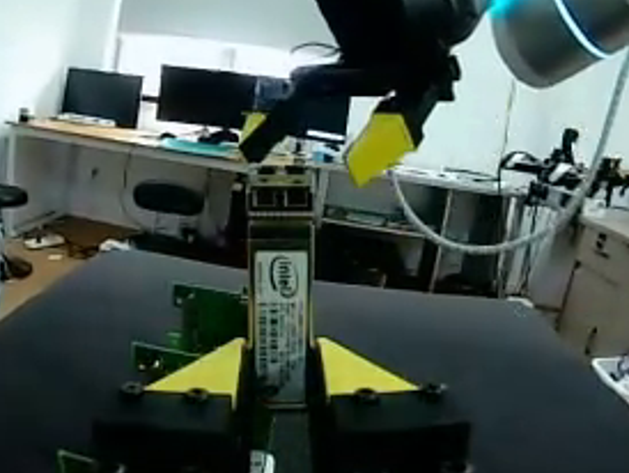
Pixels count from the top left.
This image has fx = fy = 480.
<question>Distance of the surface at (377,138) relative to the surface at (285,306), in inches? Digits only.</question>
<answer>6.6</answer>
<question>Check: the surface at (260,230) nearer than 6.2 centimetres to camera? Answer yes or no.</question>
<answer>No</answer>
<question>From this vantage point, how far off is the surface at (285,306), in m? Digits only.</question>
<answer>0.114</answer>
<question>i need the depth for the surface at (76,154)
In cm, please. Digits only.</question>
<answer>310.7</answer>
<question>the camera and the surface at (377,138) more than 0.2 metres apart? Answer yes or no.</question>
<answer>Yes</answer>
